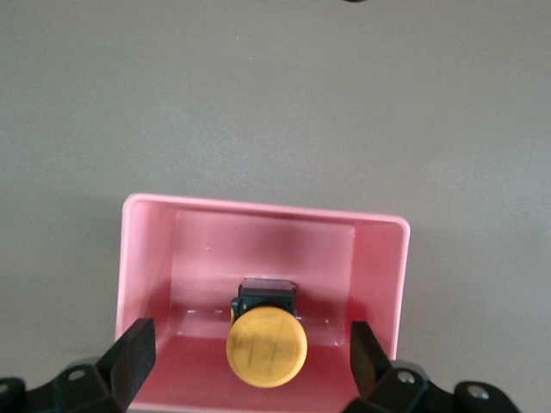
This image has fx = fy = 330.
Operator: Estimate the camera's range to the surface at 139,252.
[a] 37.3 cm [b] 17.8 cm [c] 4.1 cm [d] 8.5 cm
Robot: b
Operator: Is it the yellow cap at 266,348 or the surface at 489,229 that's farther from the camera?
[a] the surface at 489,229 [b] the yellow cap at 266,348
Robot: a
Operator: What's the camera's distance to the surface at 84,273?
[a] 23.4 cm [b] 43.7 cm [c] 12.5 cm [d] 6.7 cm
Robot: a
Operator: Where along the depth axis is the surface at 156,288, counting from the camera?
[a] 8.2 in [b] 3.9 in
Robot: a
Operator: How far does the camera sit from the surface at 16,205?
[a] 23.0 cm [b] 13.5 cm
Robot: a
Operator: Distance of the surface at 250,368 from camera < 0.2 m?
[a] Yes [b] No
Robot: a
